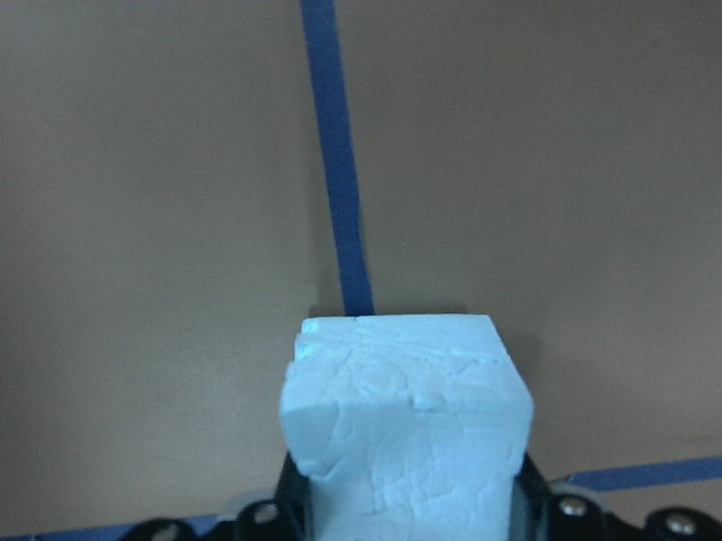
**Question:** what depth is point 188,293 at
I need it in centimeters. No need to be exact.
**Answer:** 18 cm

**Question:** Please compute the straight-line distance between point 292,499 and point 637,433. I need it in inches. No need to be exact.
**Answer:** 5 in

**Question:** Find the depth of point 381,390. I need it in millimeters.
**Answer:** 128 mm

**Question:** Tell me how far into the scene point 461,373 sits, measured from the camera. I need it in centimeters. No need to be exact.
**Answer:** 13 cm

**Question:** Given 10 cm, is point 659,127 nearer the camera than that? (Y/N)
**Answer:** N

